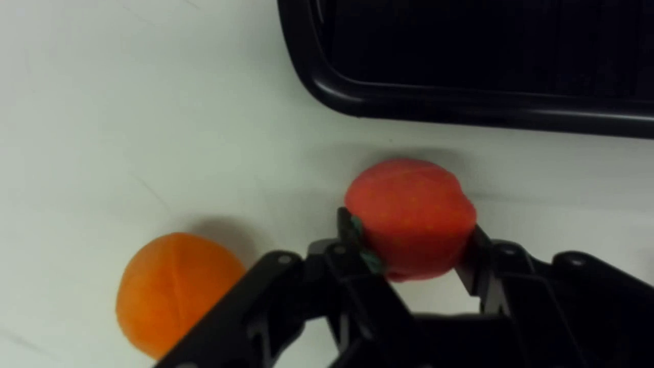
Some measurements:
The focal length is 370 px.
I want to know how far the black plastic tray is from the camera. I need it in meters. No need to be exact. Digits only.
0.18
